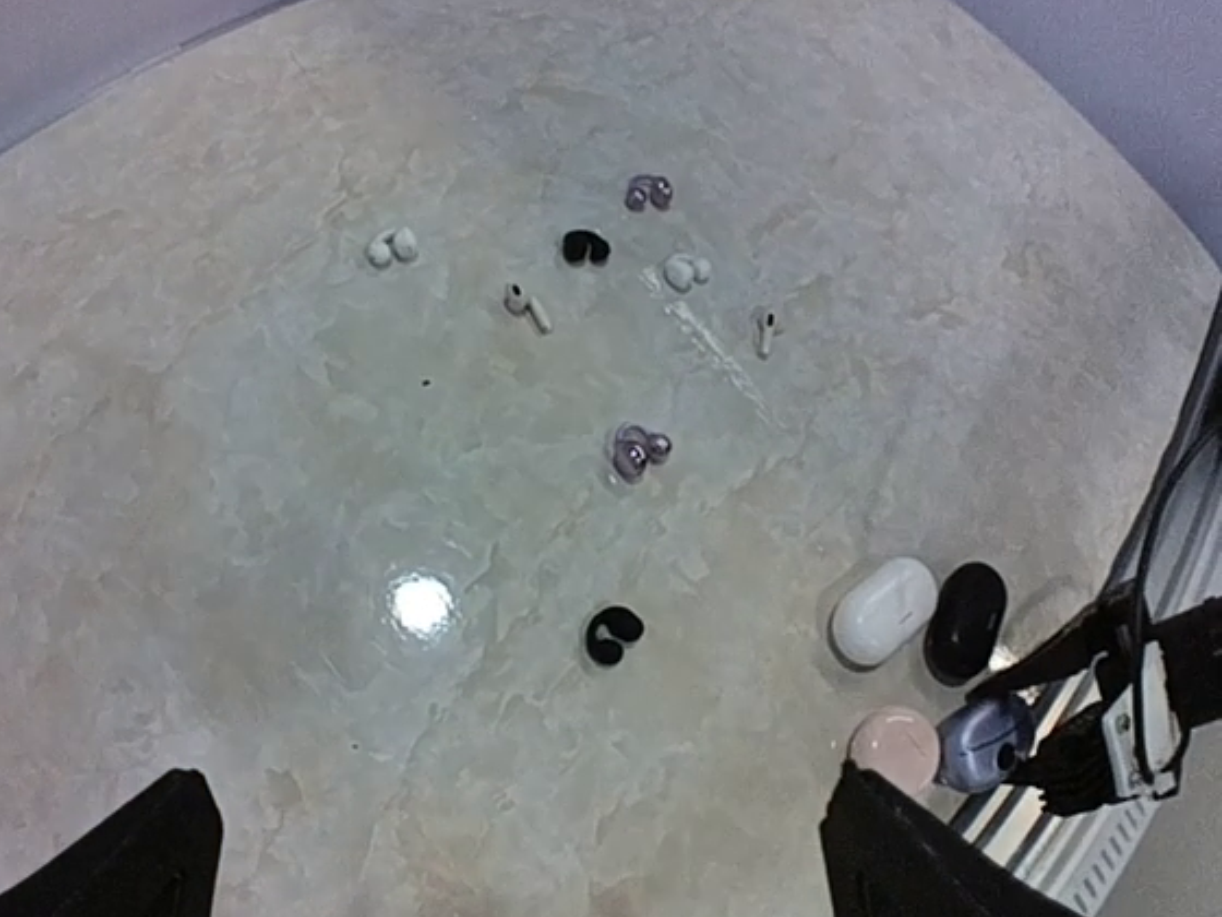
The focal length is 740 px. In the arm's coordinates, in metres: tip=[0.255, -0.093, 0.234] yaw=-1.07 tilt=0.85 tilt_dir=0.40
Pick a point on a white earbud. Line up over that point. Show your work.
White earbud: at (520, 304)
Going straight down, the gripper lands at: (461, 771)
Offset right in the image ≈ 0.024 m
Offset up in the image ≈ 0.236 m
Image right, in the arm's axes = (cos(yaw), sin(yaw)) = (cos(-1.07), sin(-1.07)) = (0.480, -0.877)
Image up, in the arm's axes = (-sin(yaw), cos(yaw)) = (0.877, 0.480)
Move = offset right * image right + offset up * image up = 0.024 * (0.480, -0.877) + 0.236 * (0.877, 0.480) = (0.218, 0.092) m
New position = tip + move = (0.255, -0.093) + (0.218, 0.092) = (0.473, -0.001) m
Distance to move = sqrt(0.218^2 + 0.092^2) = 0.237 m
Lined up before the move (within 0.02 m)? 0.237 >= 0.02, so no
